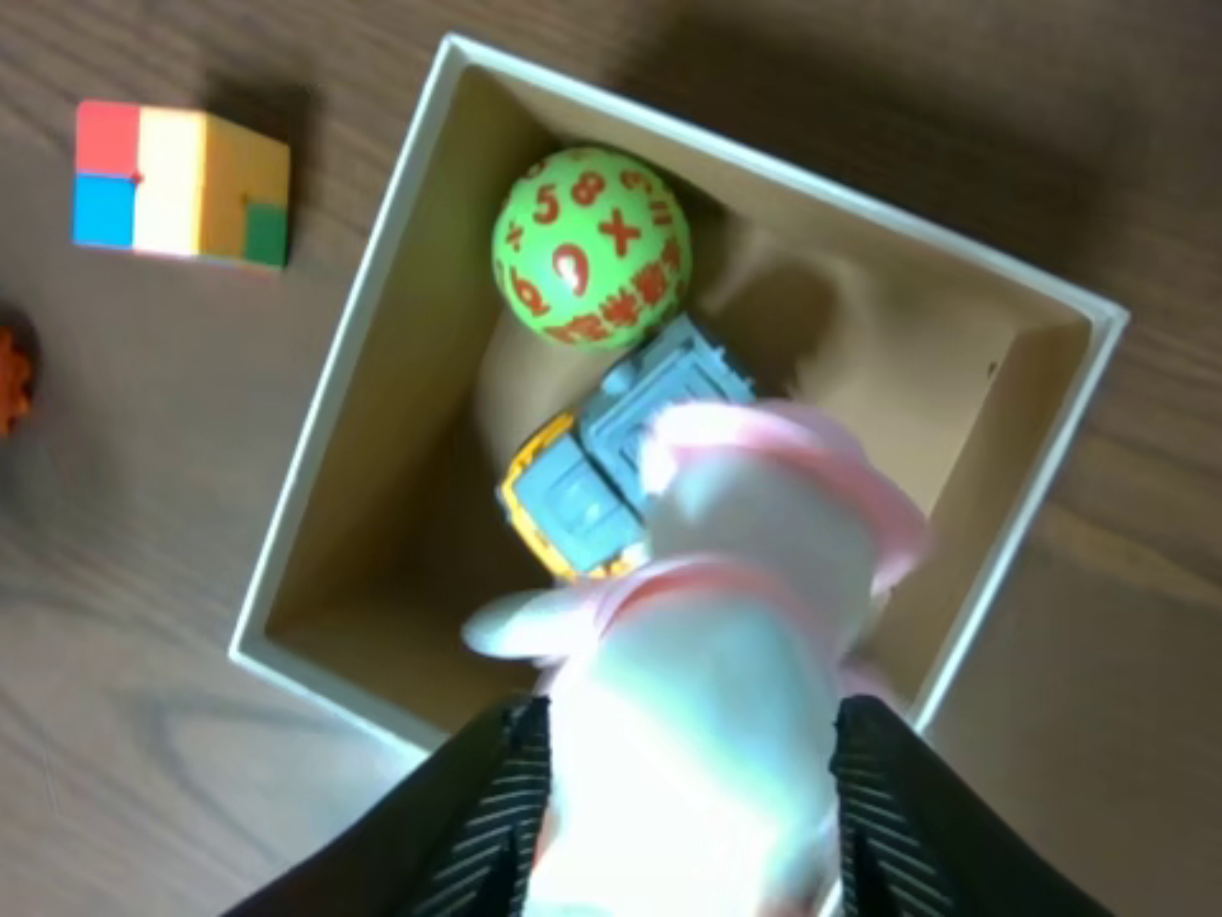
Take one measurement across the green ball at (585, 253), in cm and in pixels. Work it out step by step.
True size ~ 6.2 cm
Endpoints: (520, 319), (661, 179)
Size in the image = sqrt((661 - 520)**2 + (319 - 179)**2) = 199 px
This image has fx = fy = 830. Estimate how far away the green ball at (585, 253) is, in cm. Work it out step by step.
Depth = focal length * true size / size in the image = 830 * 6.2 / 199 = 25.9 cm
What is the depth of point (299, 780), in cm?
35.6
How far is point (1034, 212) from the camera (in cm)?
28.9
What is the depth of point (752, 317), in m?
0.306
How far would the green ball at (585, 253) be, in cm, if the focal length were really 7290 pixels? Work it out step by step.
Depth = focal length * true size / size in the image = 7290 * 6.2 / 199 = 227.1 cm
